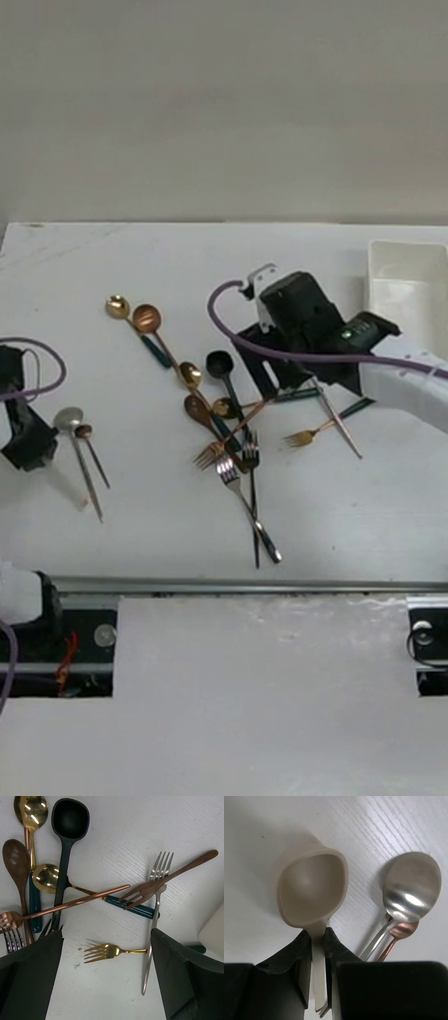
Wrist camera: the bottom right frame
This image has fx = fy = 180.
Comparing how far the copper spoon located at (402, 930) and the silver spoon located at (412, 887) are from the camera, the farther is the copper spoon.
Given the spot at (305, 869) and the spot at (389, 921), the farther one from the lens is the spot at (389, 921).
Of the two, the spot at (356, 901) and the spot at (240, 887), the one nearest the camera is the spot at (240, 887).
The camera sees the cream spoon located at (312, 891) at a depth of 13 centimeters.
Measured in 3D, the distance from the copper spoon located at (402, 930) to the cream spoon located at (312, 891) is 9 centimeters.
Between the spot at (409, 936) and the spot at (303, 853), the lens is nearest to the spot at (303, 853).
